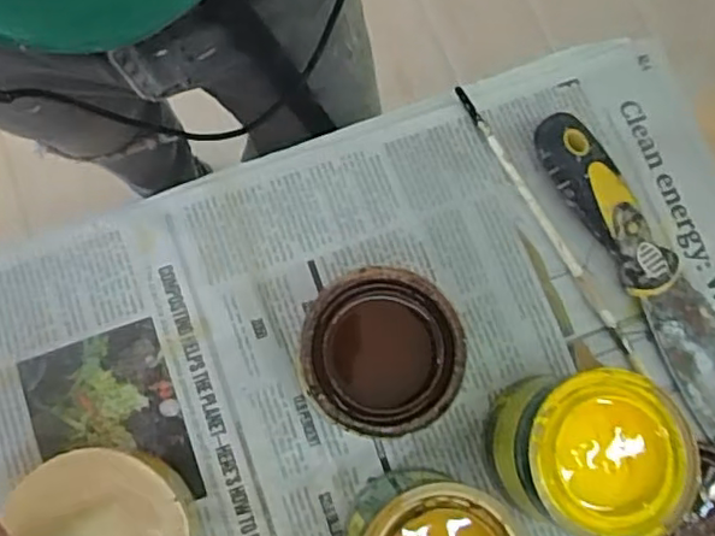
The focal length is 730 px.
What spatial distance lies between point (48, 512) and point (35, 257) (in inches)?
5.12

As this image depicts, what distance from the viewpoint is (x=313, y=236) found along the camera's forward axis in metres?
0.40

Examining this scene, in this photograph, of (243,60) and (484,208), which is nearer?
(484,208)

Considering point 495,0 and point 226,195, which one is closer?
point 226,195

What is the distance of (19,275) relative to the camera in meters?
0.38

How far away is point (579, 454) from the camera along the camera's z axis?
32.4cm

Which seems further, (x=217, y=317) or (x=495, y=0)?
(x=495, y=0)

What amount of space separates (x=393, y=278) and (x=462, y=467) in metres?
0.12

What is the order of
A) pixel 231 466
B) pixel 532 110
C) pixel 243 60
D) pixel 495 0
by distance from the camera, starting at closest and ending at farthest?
pixel 231 466
pixel 532 110
pixel 243 60
pixel 495 0

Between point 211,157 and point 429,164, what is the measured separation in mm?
868

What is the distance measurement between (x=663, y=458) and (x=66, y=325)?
0.959 feet

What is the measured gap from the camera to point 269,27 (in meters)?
0.54

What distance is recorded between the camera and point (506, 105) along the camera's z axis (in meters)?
0.42

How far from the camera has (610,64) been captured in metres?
0.44

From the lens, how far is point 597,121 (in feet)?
1.39

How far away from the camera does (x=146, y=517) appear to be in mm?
340

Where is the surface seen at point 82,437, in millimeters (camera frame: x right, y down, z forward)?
(-139, 86, 368)

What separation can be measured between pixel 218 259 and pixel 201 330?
0.126 ft

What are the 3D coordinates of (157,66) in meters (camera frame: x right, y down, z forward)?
(-0.140, -0.141, 0.499)

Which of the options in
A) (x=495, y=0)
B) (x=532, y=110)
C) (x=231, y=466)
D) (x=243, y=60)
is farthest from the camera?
(x=495, y=0)

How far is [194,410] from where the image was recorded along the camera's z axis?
374mm

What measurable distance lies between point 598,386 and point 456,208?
0.423ft

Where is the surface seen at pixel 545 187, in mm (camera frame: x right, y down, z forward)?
(106, -46, 410)
